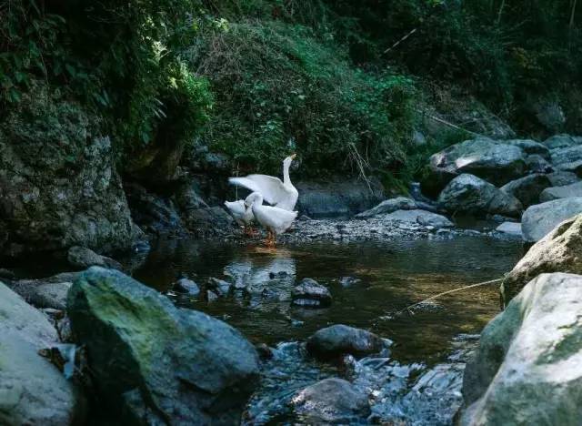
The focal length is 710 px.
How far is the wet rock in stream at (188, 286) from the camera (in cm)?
618.0
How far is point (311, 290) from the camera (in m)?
5.918
